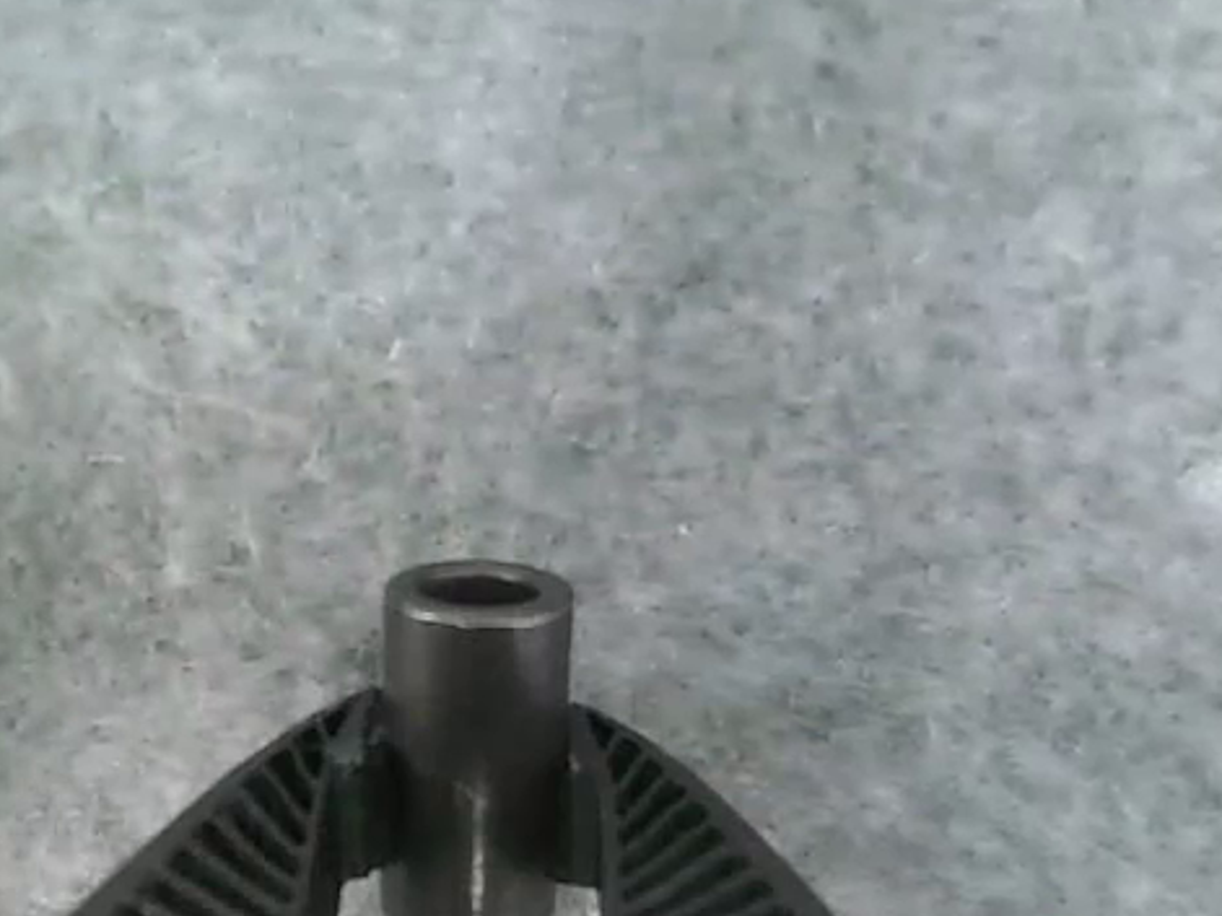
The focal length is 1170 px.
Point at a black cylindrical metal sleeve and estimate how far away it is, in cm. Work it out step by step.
Location: (476, 675)
Opposite edges: (399, 754), (565, 756)
Size in pixels = √((565 − 399)² + (756 − 754)²) = 166 px
Physical size ≈ 1.7 cm
Distance = focal length × physical size / size in pixels = 1170 × 1.7 / 166 = 12.0 cm
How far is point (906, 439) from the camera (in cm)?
14.0
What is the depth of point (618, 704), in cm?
14.0
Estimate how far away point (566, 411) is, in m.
0.142
